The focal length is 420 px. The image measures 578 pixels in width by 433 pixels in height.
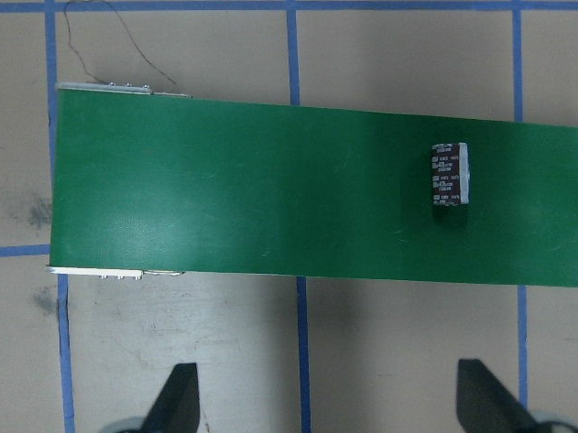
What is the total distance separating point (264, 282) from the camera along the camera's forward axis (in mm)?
442

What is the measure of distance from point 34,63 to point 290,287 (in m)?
0.343

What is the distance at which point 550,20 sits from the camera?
45.8 centimetres

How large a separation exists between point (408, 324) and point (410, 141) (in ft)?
0.647

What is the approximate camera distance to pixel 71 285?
429 mm

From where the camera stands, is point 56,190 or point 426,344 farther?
point 426,344

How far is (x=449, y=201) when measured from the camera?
376 millimetres

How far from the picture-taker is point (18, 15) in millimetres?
421

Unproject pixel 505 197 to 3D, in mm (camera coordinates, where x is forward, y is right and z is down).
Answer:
(392, 201, -18)

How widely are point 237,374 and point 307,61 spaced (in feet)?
1.098

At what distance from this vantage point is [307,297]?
0.445 metres

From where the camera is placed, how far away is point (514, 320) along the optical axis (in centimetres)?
46.1

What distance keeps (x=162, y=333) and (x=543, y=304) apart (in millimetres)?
412

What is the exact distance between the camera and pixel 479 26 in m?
0.453

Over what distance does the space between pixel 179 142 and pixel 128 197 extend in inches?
2.53

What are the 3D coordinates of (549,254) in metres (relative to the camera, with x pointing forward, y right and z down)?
(0.393, 0.243, 0.036)

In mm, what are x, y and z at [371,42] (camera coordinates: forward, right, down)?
(446, 87, -184)

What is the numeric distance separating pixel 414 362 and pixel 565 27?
15.88 inches

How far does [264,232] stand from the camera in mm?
373

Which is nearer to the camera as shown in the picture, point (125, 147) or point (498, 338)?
point (125, 147)

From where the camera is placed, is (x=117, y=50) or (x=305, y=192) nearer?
(x=305, y=192)
